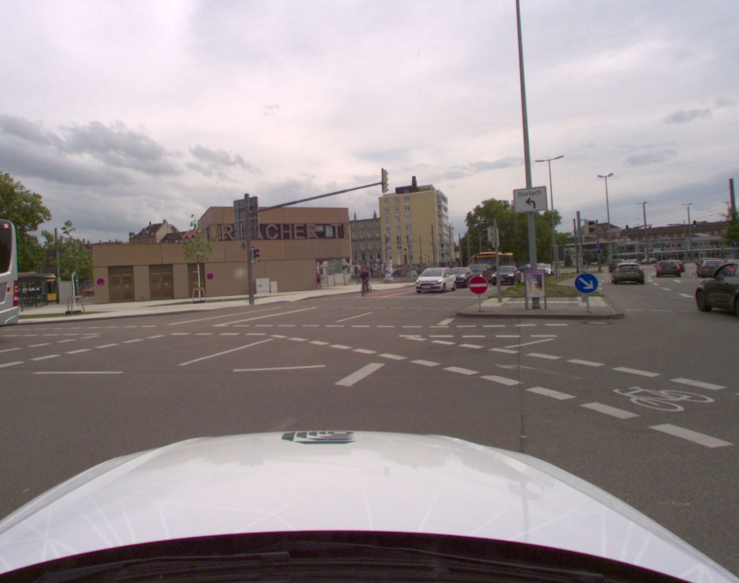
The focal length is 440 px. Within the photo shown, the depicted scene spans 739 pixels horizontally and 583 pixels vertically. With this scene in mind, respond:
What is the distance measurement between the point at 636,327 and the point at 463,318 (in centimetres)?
431

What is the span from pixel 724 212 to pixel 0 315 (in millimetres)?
63843

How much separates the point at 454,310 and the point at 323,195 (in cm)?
953

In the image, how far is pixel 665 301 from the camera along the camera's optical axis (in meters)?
18.0

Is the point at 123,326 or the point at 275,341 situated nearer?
the point at 275,341

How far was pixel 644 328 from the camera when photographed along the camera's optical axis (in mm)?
10796

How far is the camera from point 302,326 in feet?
39.8

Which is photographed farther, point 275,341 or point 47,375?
point 275,341

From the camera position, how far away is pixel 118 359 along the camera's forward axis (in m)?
7.57

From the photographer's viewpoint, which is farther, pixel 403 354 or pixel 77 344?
pixel 77 344

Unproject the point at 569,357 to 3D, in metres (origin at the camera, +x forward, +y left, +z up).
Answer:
(7.58, -3.11, -1.02)

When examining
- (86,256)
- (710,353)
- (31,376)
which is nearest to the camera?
(31,376)

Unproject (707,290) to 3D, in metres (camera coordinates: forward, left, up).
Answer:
(14.19, -9.63, 0.10)

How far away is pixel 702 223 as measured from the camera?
60.2 m

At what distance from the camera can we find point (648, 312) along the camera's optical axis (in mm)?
14185

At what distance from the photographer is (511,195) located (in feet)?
48.0

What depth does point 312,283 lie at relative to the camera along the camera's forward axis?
39390mm

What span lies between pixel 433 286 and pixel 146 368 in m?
23.1

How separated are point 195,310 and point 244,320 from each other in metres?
7.12

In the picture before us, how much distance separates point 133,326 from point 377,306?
9.54 m

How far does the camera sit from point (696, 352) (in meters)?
7.97

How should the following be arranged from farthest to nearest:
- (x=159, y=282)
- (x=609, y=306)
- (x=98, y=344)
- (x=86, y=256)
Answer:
(x=159, y=282)
(x=86, y=256)
(x=609, y=306)
(x=98, y=344)

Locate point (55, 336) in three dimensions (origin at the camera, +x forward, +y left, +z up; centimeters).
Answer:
(1101, 866, -125)
